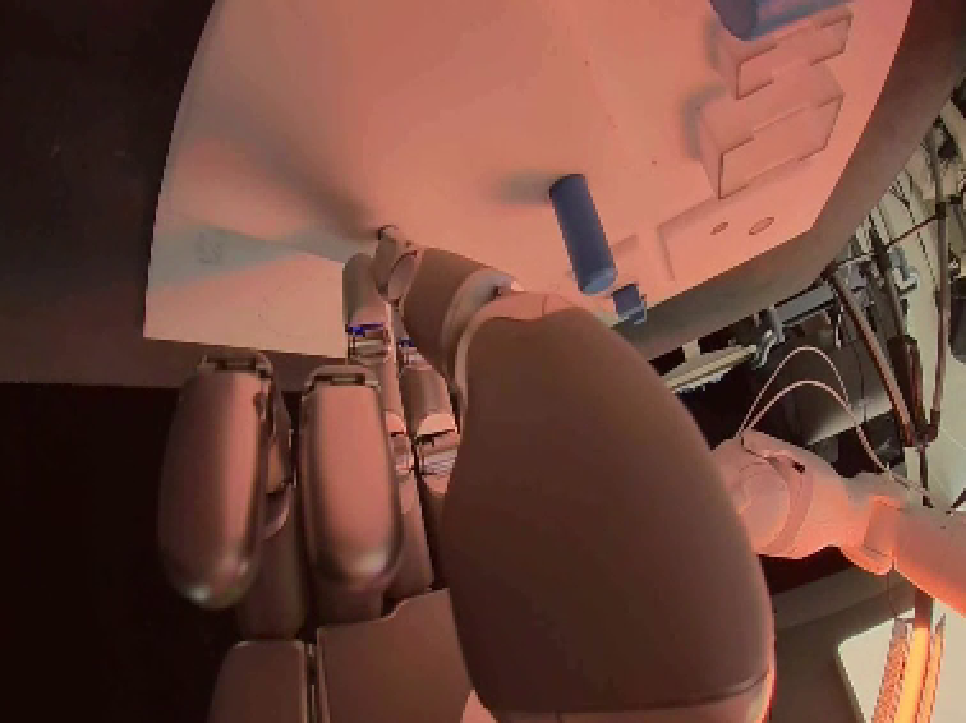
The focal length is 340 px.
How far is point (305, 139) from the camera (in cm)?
8.6
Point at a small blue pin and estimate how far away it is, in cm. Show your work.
Position in the image: (583, 236)
Edge pixels: (564, 178), (602, 292)
Size in pixels = sqrt((602 - 564)**2 + (292 - 178)**2) = 120 px
True size ~ 4.1 cm
Distance = focal length * true size / size in pixels = 340 * 4.1 / 120 = 11.6 cm
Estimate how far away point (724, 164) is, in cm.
11.7
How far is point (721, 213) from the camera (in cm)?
18.1
